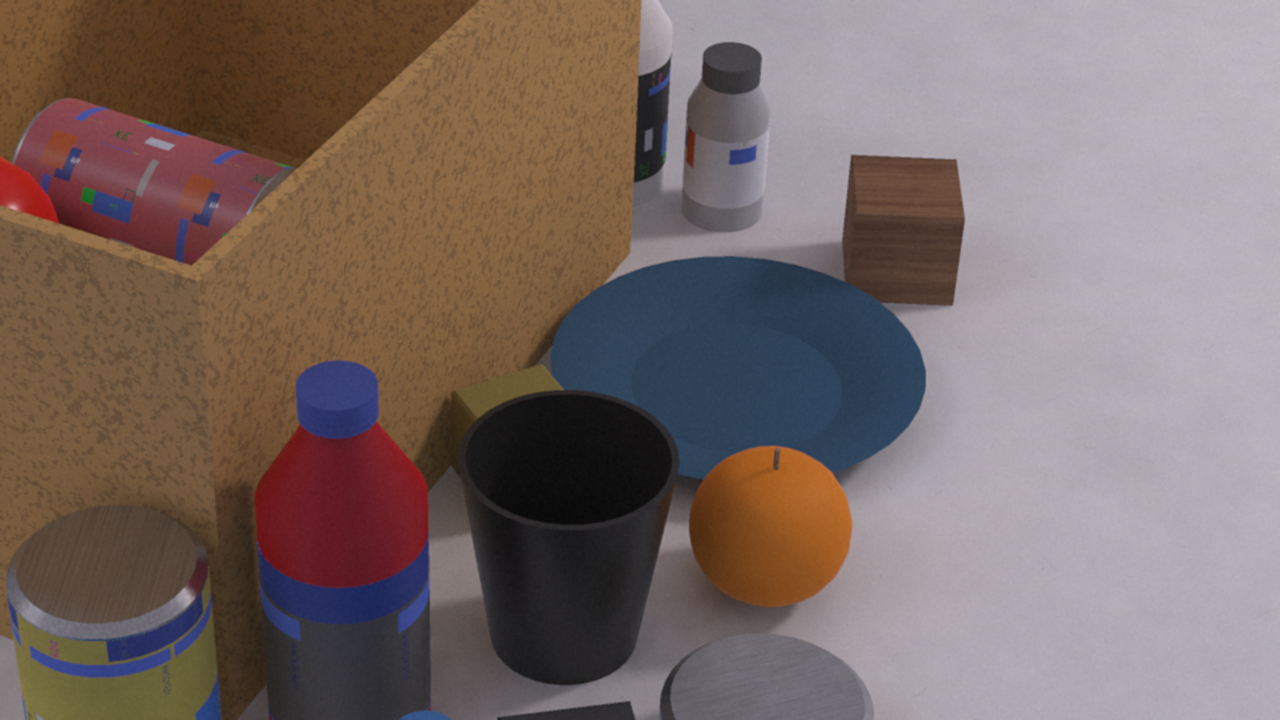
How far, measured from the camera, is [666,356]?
1239mm

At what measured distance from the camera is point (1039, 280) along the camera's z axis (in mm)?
1309

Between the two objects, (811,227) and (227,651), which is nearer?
(227,651)

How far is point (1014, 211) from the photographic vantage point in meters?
1.360

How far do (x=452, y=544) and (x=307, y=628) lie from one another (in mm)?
170

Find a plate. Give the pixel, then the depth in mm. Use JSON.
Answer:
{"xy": [746, 359], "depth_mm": 1239}

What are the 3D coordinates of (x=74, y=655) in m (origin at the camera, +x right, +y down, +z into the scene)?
(-0.205, 0.107, 0.926)

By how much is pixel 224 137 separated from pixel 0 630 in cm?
39.2

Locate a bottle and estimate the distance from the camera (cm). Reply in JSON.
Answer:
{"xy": [726, 141], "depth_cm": 129.9}

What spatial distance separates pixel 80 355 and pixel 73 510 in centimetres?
8.2

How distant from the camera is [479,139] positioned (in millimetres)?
1096

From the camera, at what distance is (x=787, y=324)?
126.0cm

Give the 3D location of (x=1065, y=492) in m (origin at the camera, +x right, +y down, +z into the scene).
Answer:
(0.195, 0.061, 1.174)

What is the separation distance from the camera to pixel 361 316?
1.038m

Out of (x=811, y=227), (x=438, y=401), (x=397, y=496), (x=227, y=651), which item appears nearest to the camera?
(x=397, y=496)

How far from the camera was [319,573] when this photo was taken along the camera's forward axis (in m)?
0.947

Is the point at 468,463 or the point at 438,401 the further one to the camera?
the point at 438,401

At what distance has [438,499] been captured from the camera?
3.783ft

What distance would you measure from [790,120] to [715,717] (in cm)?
50.7
